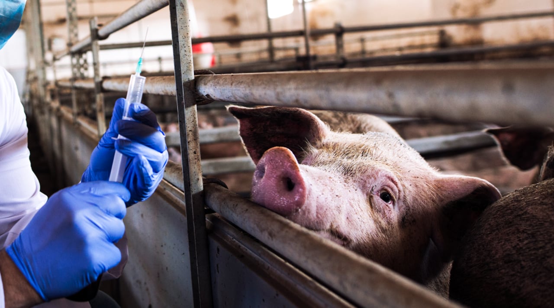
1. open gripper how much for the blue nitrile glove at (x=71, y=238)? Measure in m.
about 0.092 m
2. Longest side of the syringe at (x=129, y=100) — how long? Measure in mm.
about 174 mm
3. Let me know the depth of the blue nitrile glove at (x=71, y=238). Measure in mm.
about 728 mm
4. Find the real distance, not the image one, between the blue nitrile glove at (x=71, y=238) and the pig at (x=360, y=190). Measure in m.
about 0.372 m
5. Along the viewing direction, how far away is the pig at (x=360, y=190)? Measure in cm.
about 92.4 cm
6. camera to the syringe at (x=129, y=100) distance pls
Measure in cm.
about 80.5 cm
